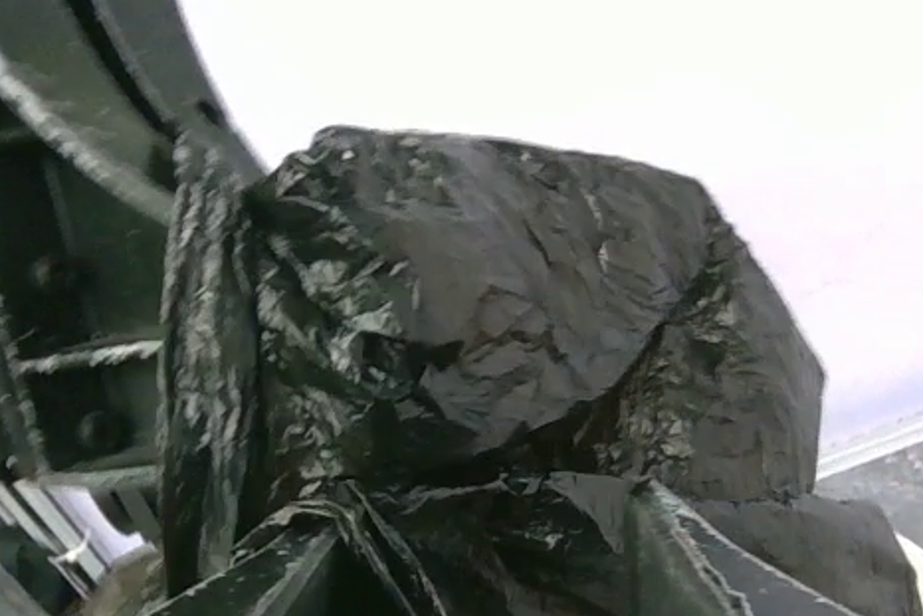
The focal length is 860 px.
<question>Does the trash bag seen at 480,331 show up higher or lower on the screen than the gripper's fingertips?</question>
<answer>higher</answer>
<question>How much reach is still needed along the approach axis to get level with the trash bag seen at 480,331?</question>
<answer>0.5 inches</answer>
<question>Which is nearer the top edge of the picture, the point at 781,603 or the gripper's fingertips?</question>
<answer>the gripper's fingertips</answer>
